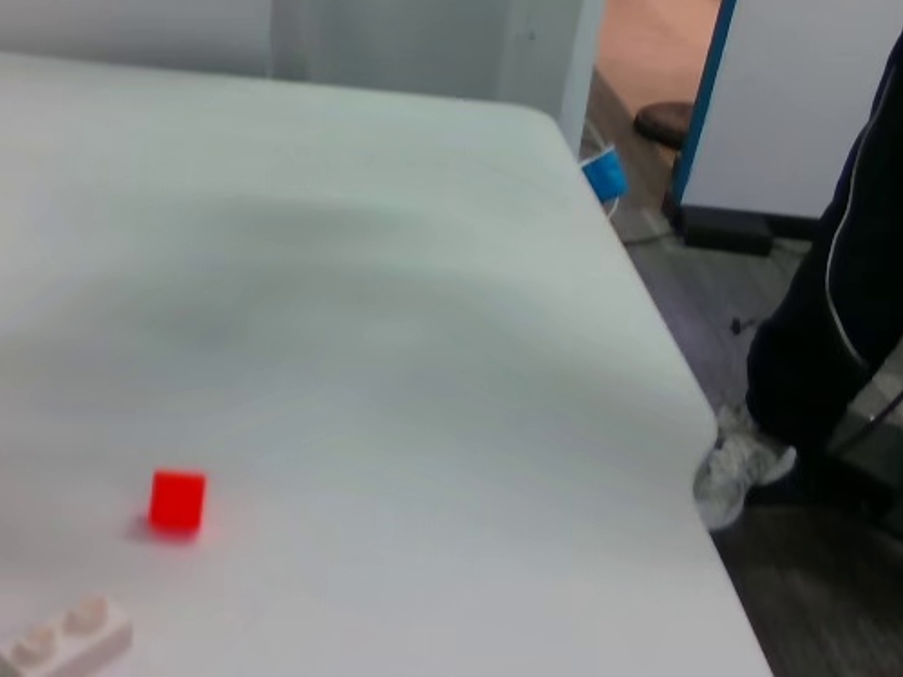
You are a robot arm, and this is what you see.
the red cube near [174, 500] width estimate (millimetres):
17
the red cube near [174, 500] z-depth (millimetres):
334
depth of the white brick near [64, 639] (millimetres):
281
